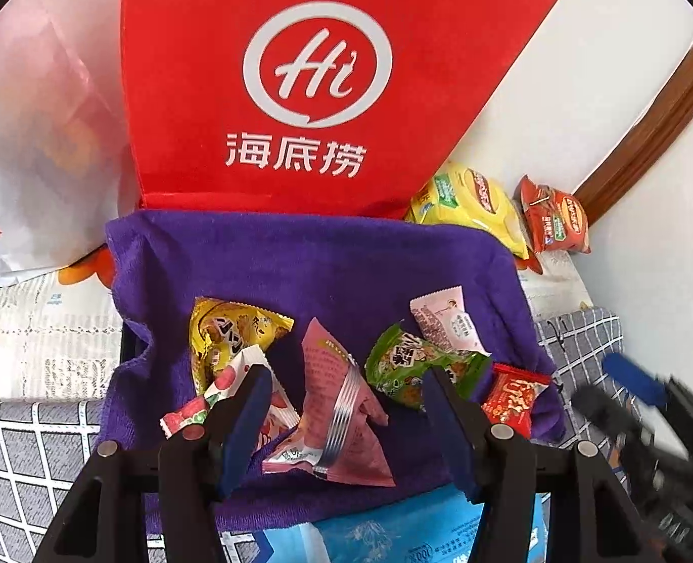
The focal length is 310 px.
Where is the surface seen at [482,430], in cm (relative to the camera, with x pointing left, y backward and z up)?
(-3.9, -7.4, -4.2)

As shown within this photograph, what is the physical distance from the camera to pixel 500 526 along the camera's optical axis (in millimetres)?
42

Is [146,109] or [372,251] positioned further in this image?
[372,251]

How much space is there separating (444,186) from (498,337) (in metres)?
0.16

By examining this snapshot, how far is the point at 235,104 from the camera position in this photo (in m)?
0.15

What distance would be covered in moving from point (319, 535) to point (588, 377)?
0.38 metres

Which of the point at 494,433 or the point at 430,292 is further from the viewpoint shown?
the point at 430,292

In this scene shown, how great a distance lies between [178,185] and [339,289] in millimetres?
150

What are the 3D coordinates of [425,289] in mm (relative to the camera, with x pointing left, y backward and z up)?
(-72, -276, -7)

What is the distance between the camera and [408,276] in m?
0.28

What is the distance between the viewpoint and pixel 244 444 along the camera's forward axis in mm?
80

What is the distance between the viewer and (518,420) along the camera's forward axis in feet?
0.65

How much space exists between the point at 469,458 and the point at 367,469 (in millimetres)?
107

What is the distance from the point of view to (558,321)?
1.050ft

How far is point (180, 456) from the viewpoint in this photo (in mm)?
61

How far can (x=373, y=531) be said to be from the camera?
11.6cm

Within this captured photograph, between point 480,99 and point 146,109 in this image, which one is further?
point 480,99

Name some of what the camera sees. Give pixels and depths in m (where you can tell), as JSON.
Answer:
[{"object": "red packet", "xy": [511, 399], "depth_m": 0.213}, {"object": "white plastic bag", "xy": [13, 152]}, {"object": "blue pack", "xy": [392, 547], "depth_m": 0.111}, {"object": "red-and-white candy", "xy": [227, 382], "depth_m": 0.144}, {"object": "purple towel", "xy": [312, 264], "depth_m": 0.252}, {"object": "green packet", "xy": [418, 363]}]
